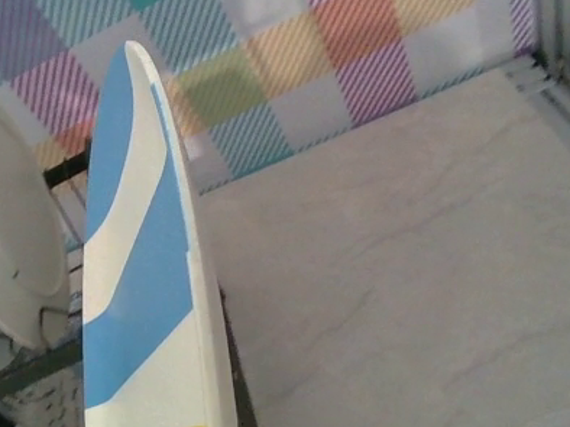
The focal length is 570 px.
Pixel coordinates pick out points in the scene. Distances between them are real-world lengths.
Prompt: How far do you reckon the spot at pixel (268, 32) is from the spot at pixel (362, 314)? Roughly is fine.
Response: I get 34 cm.

Prompt: What's the camera's distance to the spot at pixel (346, 225)? Roughly is fine.
Response: Roughly 66 cm.

Prompt: distance between the spot at pixel (223, 115) and the spot at pixel (353, 20)? Roughly is fine.
Response: Just about 19 cm.

Prompt: Would the spot at pixel (185, 364) be more than 8 cm from the camera in this shot? Reply YES or NO.
Response: YES

Prompt: Estimate the distance from the camera to the spot at pixel (148, 401). Roughly is fine.
Response: The depth is 15 cm.

Prompt: What's the 3D distance the spot at pixel (148, 401) to the spot at pixel (185, 364)? Roughly is fine.
Response: That's roughly 4 cm.

Prompt: Is the spot at pixel (223, 115) or is the spot at pixel (362, 314) the farther one from the camera?
Response: It would be the spot at pixel (223, 115).

Prompt: The spot at pixel (268, 32) is how far from the camera? Roughly is fine.
Response: Looks like 67 cm.

